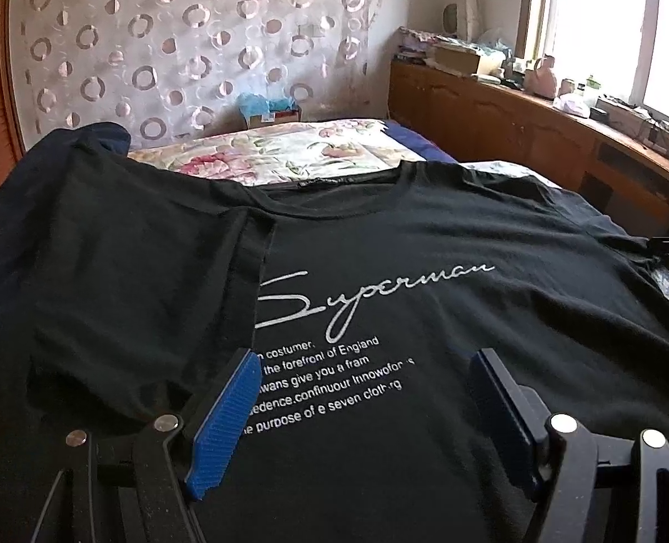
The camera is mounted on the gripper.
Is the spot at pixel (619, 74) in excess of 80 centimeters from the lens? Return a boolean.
True
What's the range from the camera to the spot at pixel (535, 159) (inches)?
49.6 inches.
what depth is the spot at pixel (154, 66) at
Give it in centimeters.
140.8 centimeters.
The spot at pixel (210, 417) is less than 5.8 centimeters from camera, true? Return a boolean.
False
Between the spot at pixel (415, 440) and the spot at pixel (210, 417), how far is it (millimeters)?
109 millimeters.
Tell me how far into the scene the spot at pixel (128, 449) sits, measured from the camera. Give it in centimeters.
6.8 centimeters.
